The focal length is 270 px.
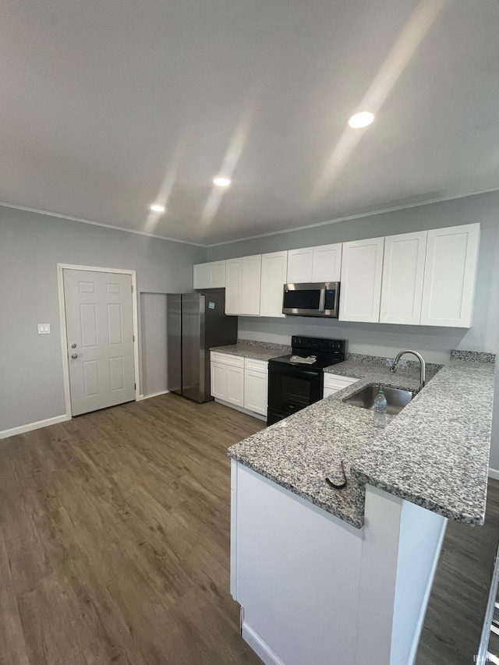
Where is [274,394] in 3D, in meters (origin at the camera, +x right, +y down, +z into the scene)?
(0.31, 0.77, 3.40)

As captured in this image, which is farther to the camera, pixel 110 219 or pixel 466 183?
pixel 110 219

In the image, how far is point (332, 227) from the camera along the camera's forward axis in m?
3.53

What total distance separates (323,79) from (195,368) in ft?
12.1

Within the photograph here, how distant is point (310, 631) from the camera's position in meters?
1.03

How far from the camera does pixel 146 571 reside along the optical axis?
64.6 inches

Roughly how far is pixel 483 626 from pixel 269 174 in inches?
121

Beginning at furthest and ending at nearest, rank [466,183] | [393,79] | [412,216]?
[412,216], [466,183], [393,79]

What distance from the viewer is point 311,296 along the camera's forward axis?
3.28m

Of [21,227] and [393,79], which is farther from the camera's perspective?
[21,227]

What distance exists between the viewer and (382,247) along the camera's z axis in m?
2.77

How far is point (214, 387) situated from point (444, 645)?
3376mm

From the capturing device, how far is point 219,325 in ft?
14.4

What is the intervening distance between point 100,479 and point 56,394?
5.40 feet

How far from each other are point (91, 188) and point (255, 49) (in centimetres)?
208

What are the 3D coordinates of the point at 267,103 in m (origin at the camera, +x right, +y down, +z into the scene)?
(0.10, -1.19, 1.42)

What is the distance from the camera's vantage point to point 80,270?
11.9 feet

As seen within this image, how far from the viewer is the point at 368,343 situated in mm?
3252

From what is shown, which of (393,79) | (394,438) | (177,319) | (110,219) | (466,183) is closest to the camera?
(394,438)

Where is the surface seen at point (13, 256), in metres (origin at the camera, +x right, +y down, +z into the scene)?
(-2.66, -0.85, 3.09)

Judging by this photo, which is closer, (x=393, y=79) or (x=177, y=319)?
(x=393, y=79)

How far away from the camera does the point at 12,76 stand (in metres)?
1.28

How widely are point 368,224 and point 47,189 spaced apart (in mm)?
3373
